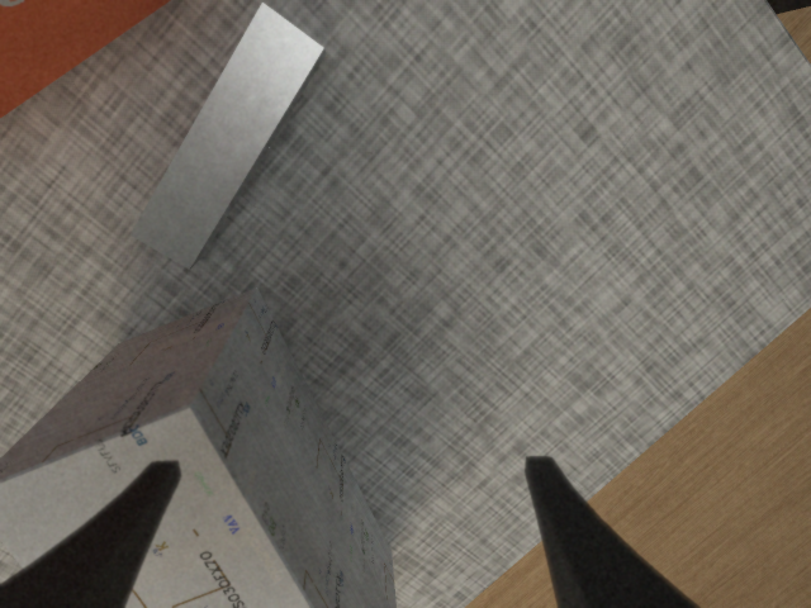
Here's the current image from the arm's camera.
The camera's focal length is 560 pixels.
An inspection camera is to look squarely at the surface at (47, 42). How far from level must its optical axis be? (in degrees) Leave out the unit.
0
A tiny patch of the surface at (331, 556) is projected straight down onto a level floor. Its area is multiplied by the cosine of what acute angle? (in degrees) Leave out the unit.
90
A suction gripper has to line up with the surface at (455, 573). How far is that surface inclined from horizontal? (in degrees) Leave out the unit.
0
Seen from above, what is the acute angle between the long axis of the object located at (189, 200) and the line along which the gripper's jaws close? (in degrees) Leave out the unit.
54
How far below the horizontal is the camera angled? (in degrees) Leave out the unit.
71
